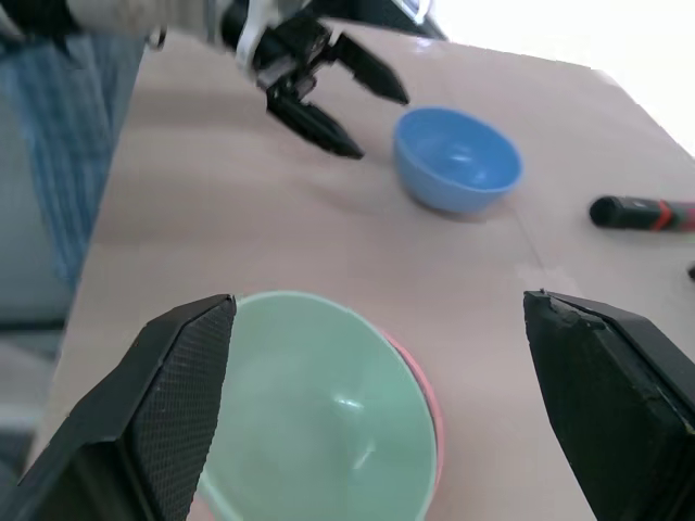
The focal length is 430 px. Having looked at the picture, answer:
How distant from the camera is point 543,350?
0.090 meters

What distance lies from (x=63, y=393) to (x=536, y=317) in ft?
0.854

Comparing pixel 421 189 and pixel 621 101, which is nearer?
pixel 421 189

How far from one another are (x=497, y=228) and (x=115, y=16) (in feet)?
1.196

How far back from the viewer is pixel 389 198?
1.328ft

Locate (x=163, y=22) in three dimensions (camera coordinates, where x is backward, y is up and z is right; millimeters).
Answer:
(-313, 177, -132)

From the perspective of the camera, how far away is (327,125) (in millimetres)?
317

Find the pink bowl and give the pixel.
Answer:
[431,402]

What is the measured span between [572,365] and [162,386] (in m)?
0.070

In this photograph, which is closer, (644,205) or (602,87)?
(644,205)

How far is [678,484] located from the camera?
0.058m

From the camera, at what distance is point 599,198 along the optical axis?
45.3 cm

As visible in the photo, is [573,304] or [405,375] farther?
[405,375]

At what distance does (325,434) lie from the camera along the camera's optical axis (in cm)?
25.8

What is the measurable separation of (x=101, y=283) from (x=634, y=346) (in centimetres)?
30.6

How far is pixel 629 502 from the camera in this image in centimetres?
6.4

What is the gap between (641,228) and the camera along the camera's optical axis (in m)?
0.464

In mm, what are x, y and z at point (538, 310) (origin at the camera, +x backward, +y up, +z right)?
(-93, -11, 43)
